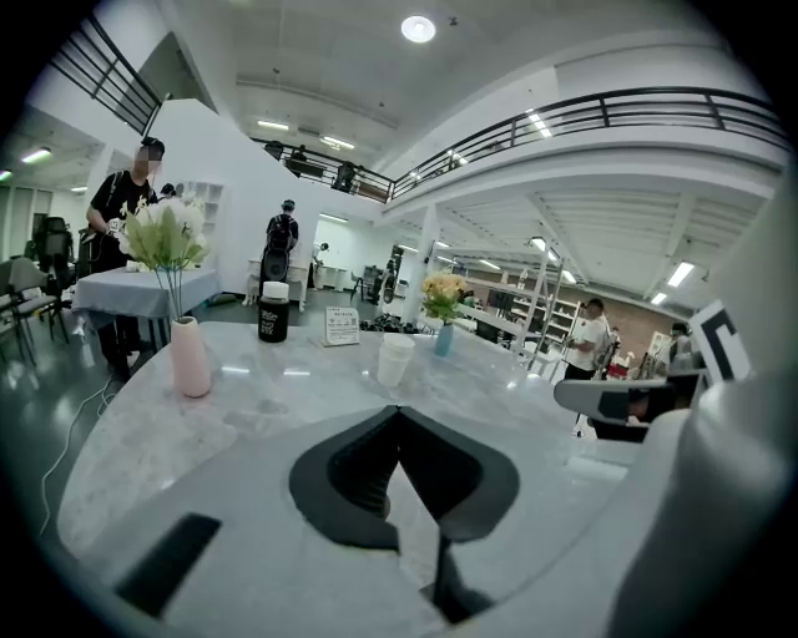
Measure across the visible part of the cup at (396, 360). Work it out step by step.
True span ≈ 6.6 cm
Edges: (379, 354), (407, 365)
Span in the image = √((407 - 379)² + (365 - 354)²) = 30 px
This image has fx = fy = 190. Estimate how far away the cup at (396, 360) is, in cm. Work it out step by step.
Distance from the camera = focal length · true span / span in the image = 190 · 6.6 / 30 = 41.8 cm
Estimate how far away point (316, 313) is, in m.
3.094
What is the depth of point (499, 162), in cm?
179.9
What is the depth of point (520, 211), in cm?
269.5
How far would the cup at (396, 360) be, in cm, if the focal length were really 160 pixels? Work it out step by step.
Distance from the camera = focal length · true span / span in the image = 160 · 6.6 / 30 = 35.2 cm
